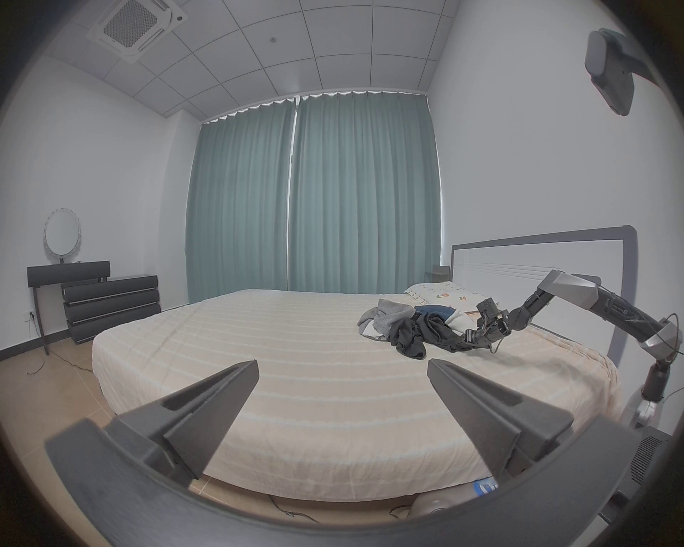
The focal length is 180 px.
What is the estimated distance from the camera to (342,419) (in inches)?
12.42

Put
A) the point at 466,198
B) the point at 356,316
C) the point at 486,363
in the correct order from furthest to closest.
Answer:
the point at 466,198, the point at 356,316, the point at 486,363

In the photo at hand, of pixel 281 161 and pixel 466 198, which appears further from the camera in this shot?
pixel 281 161

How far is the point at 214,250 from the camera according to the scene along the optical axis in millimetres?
2112

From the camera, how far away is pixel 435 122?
1633mm

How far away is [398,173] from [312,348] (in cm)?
196.2

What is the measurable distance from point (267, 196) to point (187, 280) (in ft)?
5.537

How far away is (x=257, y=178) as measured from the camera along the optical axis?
1981 millimetres

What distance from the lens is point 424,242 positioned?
1.903m

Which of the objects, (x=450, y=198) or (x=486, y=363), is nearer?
(x=486, y=363)

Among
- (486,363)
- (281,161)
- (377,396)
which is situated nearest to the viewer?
(377,396)

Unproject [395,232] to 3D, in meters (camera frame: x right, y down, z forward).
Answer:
(0.575, -0.438, 1.897)

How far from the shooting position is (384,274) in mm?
1946

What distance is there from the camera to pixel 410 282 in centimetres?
195.7

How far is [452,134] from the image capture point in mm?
1341

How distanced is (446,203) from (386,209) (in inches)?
24.96

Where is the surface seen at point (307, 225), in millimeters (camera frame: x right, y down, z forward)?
(-367, -526, 1973)

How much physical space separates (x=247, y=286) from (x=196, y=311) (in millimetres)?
1217

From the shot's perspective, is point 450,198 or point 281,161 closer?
point 450,198

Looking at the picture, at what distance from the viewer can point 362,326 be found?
2.556 ft

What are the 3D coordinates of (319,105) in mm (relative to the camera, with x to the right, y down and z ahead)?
(-269, -2117, 1826)

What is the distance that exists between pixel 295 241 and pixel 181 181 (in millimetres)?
1966

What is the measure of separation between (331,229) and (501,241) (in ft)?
5.046
